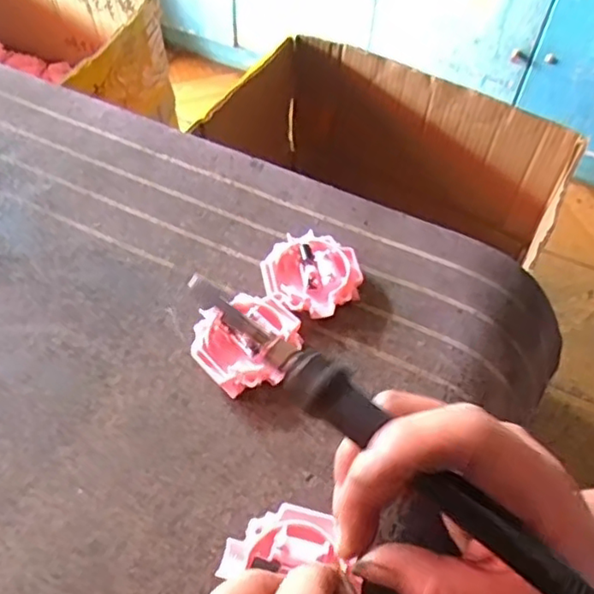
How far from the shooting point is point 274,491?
281 mm

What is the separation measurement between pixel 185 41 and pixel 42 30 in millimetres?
613

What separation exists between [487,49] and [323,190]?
0.976m

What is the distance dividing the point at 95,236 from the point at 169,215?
45 millimetres

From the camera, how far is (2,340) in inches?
12.87

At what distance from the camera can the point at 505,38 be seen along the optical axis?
1.171 meters

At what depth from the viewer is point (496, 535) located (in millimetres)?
205

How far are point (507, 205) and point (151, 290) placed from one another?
62.3cm

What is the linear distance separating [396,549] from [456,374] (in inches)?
4.51

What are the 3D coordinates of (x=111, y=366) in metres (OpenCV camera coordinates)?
(-0.094, 0.035, 0.319)

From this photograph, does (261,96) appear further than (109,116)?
Yes

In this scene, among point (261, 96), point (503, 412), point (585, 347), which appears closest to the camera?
point (503, 412)

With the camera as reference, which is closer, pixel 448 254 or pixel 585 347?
pixel 448 254

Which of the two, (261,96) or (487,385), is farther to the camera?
(261,96)

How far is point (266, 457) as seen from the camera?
0.957 ft

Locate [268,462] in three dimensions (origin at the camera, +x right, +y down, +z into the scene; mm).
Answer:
(-13, 77, 290)

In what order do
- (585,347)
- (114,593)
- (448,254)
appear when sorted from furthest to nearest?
1. (585,347)
2. (448,254)
3. (114,593)

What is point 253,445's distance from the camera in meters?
0.295

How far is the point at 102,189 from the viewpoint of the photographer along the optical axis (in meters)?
0.392

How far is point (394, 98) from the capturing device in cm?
79.5

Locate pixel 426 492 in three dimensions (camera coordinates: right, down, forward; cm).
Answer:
(4.5, 6.7, 21.4)

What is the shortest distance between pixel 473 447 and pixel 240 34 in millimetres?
1431

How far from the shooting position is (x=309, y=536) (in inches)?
10.14
